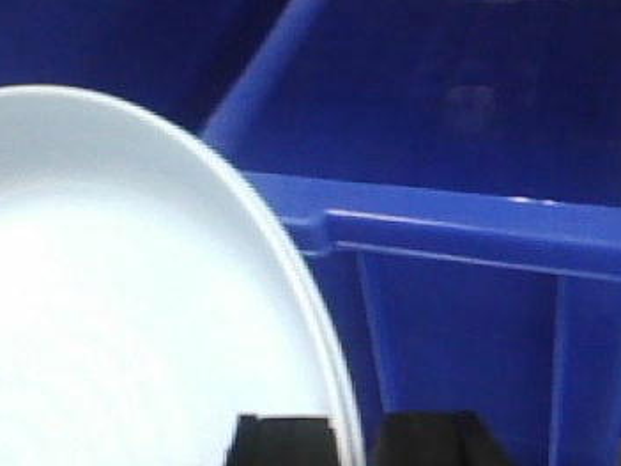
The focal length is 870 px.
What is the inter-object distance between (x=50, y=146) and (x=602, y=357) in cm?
21.7

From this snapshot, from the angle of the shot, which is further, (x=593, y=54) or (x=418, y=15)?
(x=418, y=15)

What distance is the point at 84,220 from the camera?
6.47 inches

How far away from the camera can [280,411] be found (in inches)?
5.58

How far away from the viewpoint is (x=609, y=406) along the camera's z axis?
326mm

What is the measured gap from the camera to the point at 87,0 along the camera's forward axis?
1.735 ft

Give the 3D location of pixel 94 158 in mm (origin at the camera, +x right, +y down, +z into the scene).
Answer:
(-38, -13, 158)

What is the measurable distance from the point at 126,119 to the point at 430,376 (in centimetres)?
23.1

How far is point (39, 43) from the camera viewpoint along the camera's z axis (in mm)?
490

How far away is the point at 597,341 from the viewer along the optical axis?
0.30 m

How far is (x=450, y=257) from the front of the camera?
275 mm

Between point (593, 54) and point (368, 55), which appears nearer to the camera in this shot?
point (593, 54)

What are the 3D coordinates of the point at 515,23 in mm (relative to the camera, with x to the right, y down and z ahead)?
(160, -163, 675)

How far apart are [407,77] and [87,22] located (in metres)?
0.24

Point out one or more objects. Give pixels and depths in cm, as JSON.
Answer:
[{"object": "plate", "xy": [18, 410], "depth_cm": 16.5}]

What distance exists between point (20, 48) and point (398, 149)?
0.803ft

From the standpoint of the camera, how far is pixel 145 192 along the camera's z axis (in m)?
0.16

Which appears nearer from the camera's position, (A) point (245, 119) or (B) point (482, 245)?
(B) point (482, 245)
